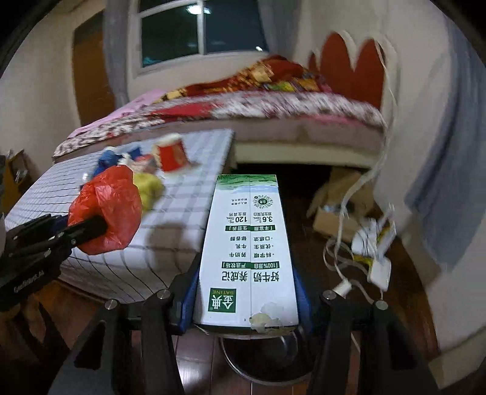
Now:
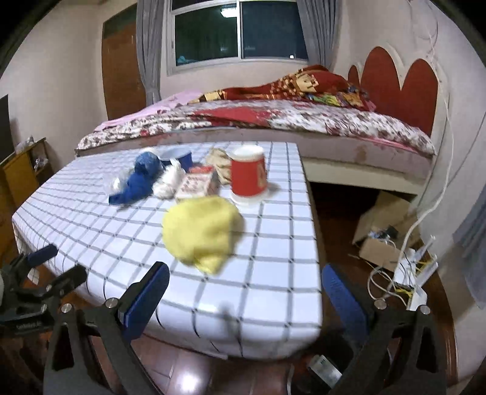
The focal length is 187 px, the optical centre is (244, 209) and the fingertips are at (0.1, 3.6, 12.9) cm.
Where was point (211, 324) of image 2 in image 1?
[132, 255]
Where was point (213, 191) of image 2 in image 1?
[151, 172]
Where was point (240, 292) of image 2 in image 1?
[148, 231]
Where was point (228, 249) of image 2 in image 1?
[147, 206]
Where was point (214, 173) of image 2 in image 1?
[153, 159]
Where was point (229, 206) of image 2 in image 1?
[153, 178]
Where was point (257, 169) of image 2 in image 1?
[174, 150]
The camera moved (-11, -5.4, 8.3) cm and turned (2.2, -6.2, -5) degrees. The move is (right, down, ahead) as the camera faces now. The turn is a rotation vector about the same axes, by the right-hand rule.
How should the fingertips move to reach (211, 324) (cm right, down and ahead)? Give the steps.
Same point in image 1: (132, 255)
Lens distortion: too large to triangulate
Estimated depth ≈ 15.7 cm
Right of the camera ≈ -3.3 cm
Down from the camera ≈ 11.4 cm
Offset = (right, down, depth) − fingertips = (-3.3, 11.4, 15.7) − (0.1, 3.6, 12.9) = (-3.4, 7.8, 2.8) cm
Between the fingers? no
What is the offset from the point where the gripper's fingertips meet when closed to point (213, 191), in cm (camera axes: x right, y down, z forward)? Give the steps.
Same point in image 1: (151, 172)
Lens distortion: too large to triangulate
Estimated depth ≈ 31.4 cm
Right of the camera = (x − centre x) × depth ÷ focal length = (213 − 244) × 31.4 ÷ 187 = -5.2 cm
Down from the camera = (y − centre y) × depth ÷ focal length = (191 − 209) × 31.4 ÷ 187 = -3.0 cm
Offset = (right, down, depth) − fingertips = (-5.2, -3.0, 31.4) − (0.1, 3.6, 12.9) = (-5.3, -6.6, 18.5) cm
Between the fingers? no
